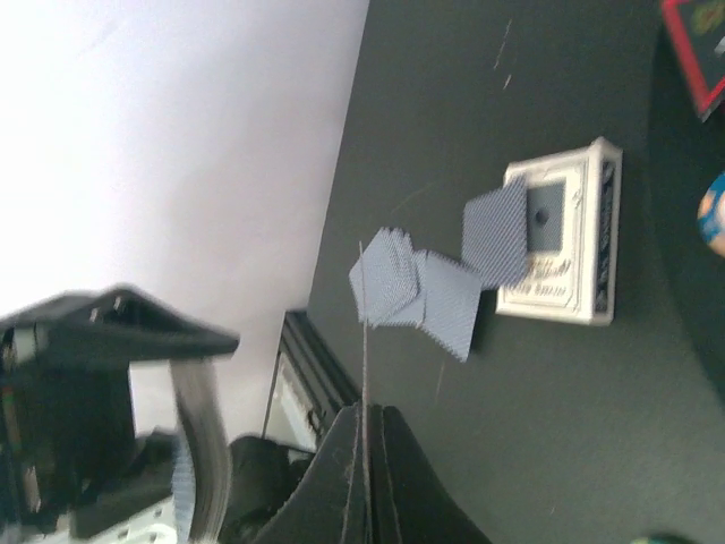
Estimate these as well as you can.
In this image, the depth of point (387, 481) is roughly 62 millimeters.
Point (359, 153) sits 509 millimeters from the camera.
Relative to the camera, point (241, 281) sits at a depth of 656 millimeters.
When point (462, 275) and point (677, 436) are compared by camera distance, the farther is point (462, 275).
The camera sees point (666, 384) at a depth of 203 millimeters.
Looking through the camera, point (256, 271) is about 658 millimeters away.
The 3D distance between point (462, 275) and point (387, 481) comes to 273 millimeters.
